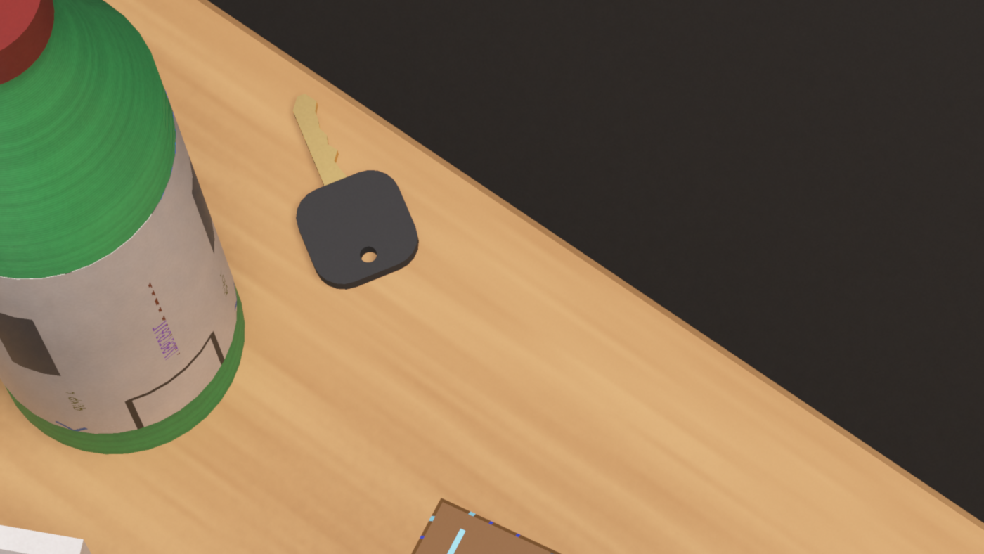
Operator: Which is at a greater distance from the camera, the spot at pixel (843, 404) or the key seen at (351, 215)? Reply in plain English.
Robot: The spot at pixel (843, 404) is further away.
Operator: At what distance from the camera does the spot at pixel (182, 355) appear? Reply in plain English.
Robot: Roughly 0.858 m from the viewpoint.
Operator: What distance is the spot at pixel (187, 387) from the camera at? Reply in plain English.
Robot: About 0.874 m from the camera.
Operator: Depth reading at the spot at pixel (190, 340)? Reply in plain English.
Robot: It's about 0.857 m away.
Operator: Range to the spot at pixel (15, 275)? Reply in plain English.
Robot: Somewhere near 0.790 m.
